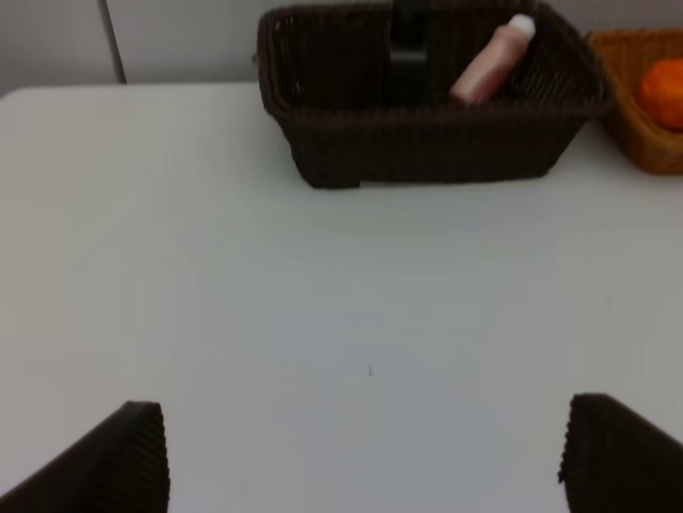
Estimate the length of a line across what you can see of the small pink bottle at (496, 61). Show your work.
True size ~ 3.3 cm
Endpoints: (482, 50), (510, 72)
Size in the image = sqrt((510 - 482)**2 + (72 - 50)**2) = 36 px
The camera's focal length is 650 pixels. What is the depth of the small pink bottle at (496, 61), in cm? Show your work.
Depth = focal length * true size / size in the image = 650 * 3.3 / 36 = 59.6 cm
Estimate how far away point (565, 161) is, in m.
0.632
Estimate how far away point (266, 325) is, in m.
0.489
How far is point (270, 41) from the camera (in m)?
0.595
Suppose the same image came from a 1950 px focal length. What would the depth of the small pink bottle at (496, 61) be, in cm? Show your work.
Depth = focal length * true size / size in the image = 1950 * 3.3 / 36 = 178.8 cm
